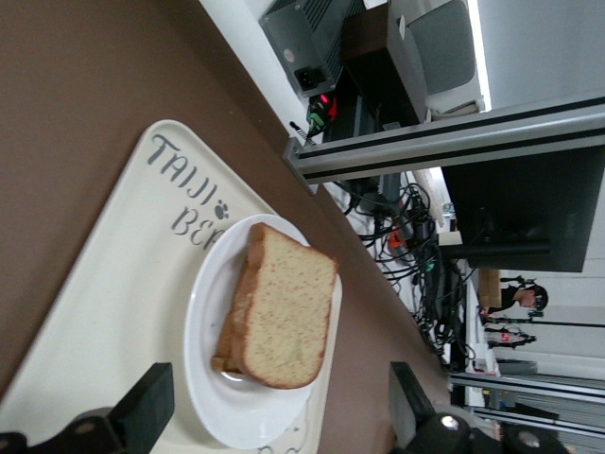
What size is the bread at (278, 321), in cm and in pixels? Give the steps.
Actual size ≈ 13.5 cm
Edges: (261, 382), (301, 245)
Size in pixels = √((301 - 261)² + (382 - 245)²) = 143 px
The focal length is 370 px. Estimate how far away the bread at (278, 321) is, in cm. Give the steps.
Depth = focal length · actual size / size in pixels = 370 · 13.5 / 143 = 34.9 cm
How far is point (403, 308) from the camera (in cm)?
89.2
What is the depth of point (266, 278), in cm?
34.1
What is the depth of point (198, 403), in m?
0.298
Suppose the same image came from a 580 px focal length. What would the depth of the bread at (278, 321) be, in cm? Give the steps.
Depth = focal length · actual size / size in pixels = 580 · 13.5 / 143 = 54.8 cm
